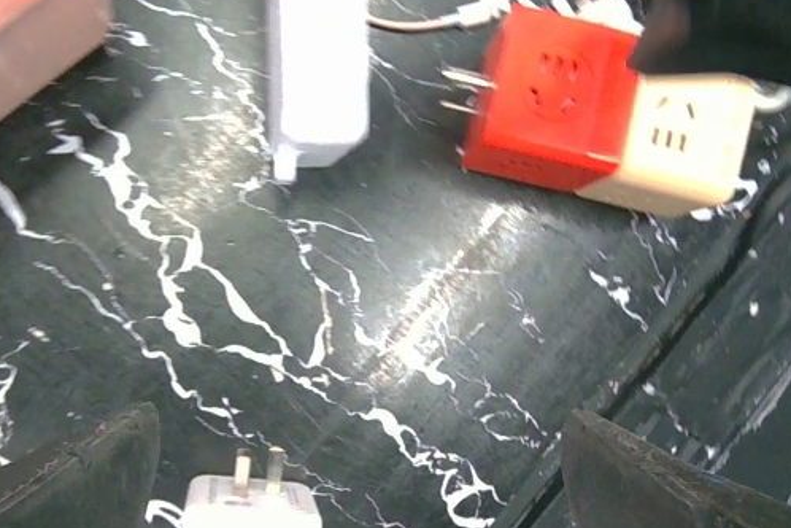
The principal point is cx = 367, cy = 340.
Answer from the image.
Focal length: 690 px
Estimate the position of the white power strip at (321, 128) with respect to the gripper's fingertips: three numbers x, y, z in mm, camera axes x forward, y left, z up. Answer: (101, 14, 95)
